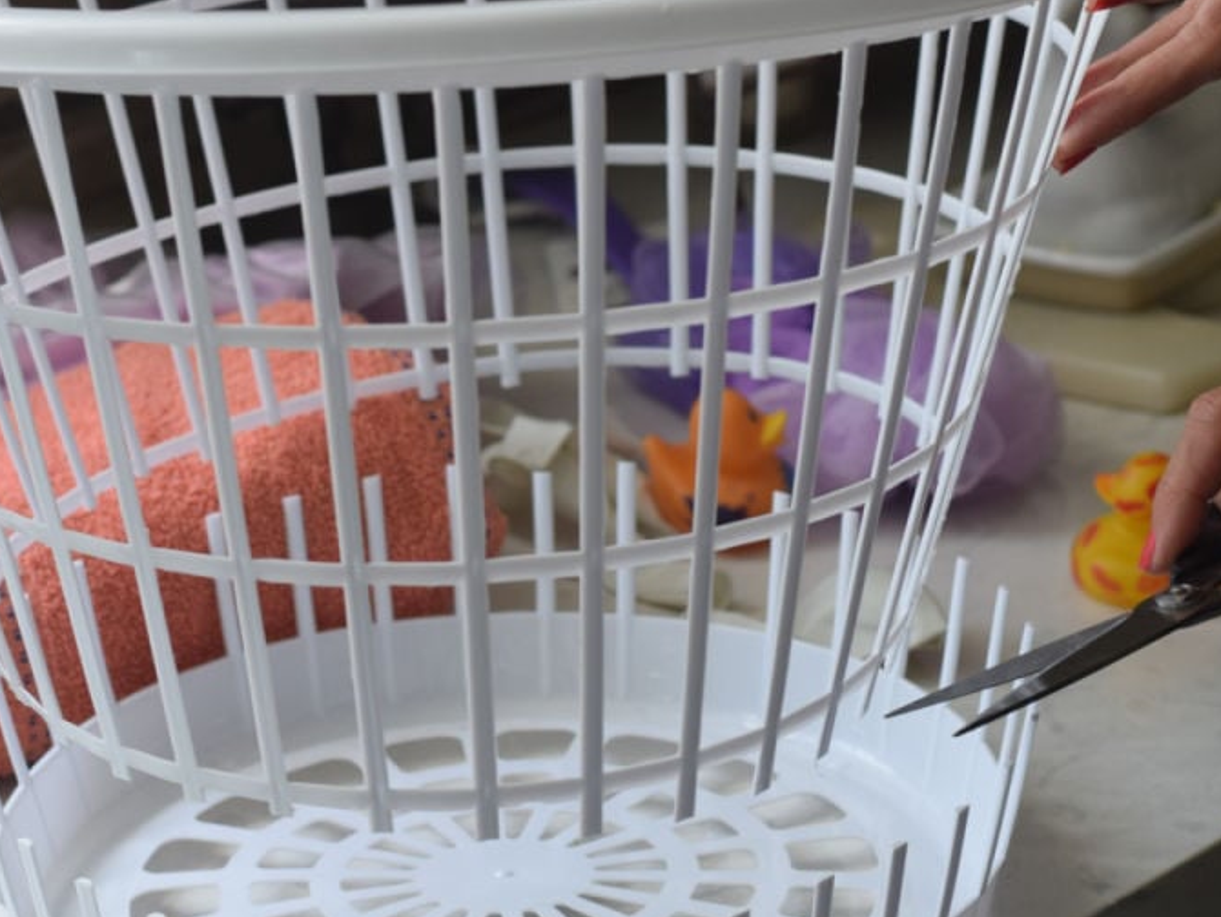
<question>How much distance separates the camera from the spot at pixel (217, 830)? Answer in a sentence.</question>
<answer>Along the camera's viewing axis, the spot at pixel (217, 830) is 1056 millimeters out.</answer>
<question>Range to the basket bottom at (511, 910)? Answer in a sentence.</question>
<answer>The distance between the lens and the basket bottom at (511, 910) is 1002 millimeters.</answer>
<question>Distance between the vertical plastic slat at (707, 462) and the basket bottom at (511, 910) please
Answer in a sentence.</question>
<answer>The real-world distance between the vertical plastic slat at (707, 462) and the basket bottom at (511, 910) is approximately 203 millimeters.</answer>
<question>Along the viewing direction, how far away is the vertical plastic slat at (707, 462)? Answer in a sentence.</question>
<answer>Looking through the camera, the vertical plastic slat at (707, 462) is about 846 millimeters away.</answer>
